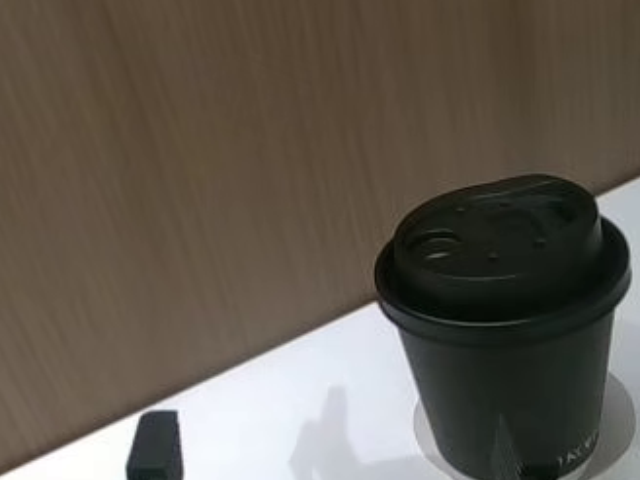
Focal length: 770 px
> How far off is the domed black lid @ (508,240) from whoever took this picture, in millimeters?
262 mm.
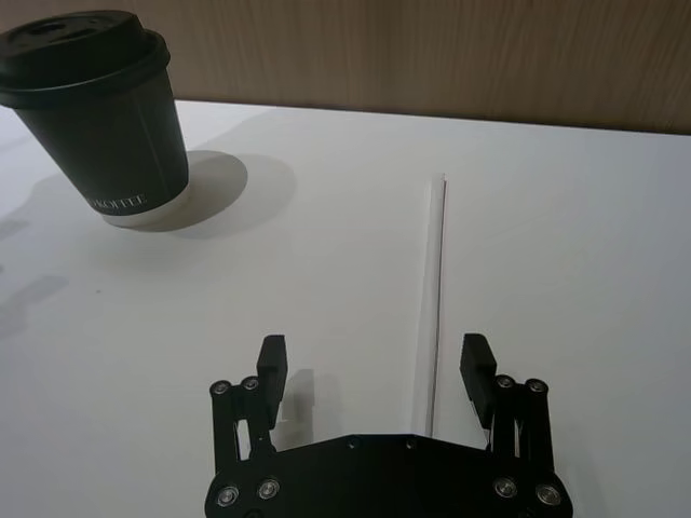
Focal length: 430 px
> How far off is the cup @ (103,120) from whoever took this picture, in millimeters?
214 mm.
